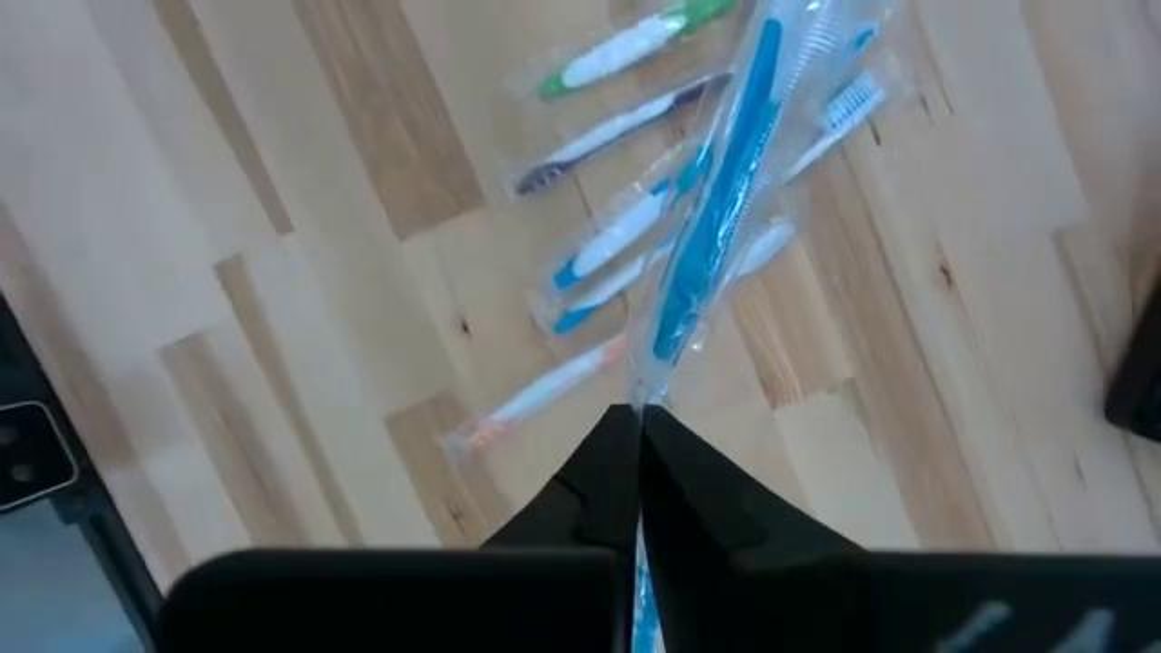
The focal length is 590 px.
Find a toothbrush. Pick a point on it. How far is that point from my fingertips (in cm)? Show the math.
Where the fingertips would meet: pixel (638, 429), depth: about 10.9 cm
Toothbrush: pixel (686, 93), depth: about 26.9 cm
Ahead = object depth - fingertip depth = 26.9 - 10.9 = 16.0 cm
Right of the fingertips: about 3.8 cm
Down from the fingertips: about -12.6 cm
Straight-line distance = sqrt(ahead^2 + right^2 + down^2) = sqrt(16.0^2 + 3.8^2 + (-12.6)^2) = 20.7 cm
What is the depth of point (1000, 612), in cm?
3.6
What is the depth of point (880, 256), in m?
0.28
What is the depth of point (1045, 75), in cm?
27.4
